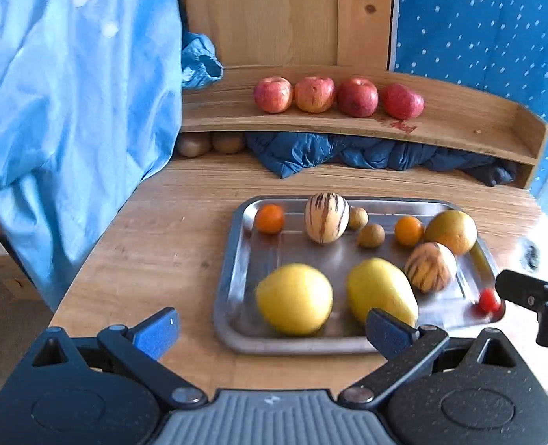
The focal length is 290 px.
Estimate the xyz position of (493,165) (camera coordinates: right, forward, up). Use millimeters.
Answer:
(383, 397, 106)

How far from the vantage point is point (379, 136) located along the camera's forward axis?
404 millimetres

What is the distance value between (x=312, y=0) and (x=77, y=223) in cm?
49.6

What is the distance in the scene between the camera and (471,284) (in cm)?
26.4

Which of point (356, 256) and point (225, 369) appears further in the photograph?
point (356, 256)

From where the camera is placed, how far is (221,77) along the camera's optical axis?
0.444 meters

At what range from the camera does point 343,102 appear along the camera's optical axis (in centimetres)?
42.0

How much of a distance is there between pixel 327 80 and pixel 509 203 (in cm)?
36.1

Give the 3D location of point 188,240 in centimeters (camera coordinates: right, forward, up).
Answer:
(-10.1, 33.3, -2.1)

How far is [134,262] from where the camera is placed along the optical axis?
0.309 m

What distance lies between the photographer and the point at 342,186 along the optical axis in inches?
15.99

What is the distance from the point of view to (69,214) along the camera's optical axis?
0.308m

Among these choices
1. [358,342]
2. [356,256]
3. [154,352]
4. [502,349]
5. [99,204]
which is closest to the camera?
[502,349]

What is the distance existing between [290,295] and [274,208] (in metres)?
0.135

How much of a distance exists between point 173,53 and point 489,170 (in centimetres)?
56.0

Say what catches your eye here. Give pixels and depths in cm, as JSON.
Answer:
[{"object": "light blue garment", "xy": [62, 97], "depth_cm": 24.3}, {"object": "steel tray", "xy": [239, 250], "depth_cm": 30.7}, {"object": "wooden shelf", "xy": [467, 124], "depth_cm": 43.2}, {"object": "dark blue cloth", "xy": [349, 154], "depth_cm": 43.8}, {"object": "big yellow-brown fruit", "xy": [452, 231], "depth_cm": 26.7}, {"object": "small red tomato", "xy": [489, 300], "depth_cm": 22.9}]

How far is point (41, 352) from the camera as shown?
0.206 ft

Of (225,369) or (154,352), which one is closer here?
(154,352)
